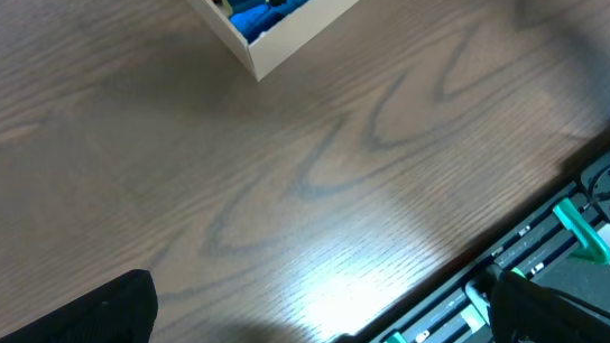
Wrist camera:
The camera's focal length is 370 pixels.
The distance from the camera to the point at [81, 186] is 40 cm.
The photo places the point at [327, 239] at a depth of 40 cm.
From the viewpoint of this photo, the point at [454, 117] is 41 cm away.
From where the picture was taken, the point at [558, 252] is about 38 cm away.
